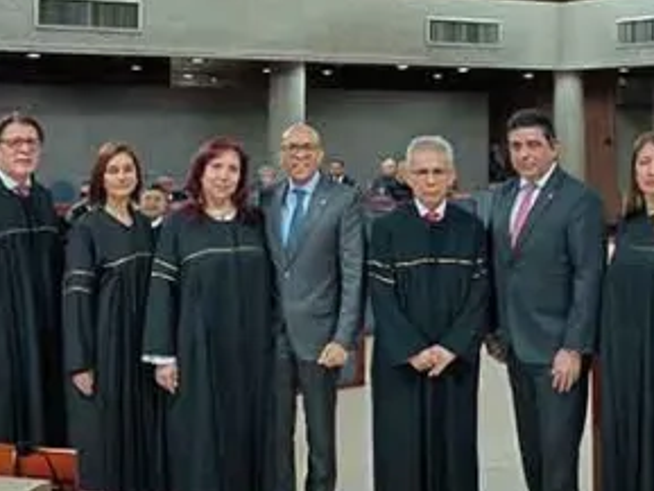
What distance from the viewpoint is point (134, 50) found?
14.3 m

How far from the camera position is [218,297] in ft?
13.0

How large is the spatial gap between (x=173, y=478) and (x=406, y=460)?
768 millimetres

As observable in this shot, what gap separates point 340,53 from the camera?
15596 mm

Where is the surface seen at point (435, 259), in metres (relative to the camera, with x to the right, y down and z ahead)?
(0.35, 0.04, 4.08)

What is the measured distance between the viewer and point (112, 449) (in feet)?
13.0

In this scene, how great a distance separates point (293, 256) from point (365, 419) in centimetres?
266

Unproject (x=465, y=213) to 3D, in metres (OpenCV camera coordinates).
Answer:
(0.45, -0.10, 4.14)

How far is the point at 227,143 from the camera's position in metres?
3.95

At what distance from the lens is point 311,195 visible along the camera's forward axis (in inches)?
165

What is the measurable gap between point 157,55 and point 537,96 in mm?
6798

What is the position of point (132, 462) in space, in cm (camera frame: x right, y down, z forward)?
(-62, 69, 399)

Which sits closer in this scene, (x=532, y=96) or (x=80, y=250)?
(x=80, y=250)

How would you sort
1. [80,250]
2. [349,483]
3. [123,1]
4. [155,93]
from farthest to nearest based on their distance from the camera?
[155,93], [123,1], [349,483], [80,250]

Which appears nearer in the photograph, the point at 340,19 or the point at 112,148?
the point at 112,148

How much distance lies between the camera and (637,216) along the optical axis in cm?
388

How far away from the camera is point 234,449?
13.1 feet

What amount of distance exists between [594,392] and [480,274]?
2.48 ft

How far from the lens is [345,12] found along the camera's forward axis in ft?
51.2

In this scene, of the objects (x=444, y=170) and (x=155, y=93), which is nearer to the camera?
(x=444, y=170)

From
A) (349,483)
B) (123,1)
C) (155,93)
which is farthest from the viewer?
(155,93)

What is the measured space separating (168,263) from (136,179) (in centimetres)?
32

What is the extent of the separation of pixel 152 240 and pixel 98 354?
0.41 metres
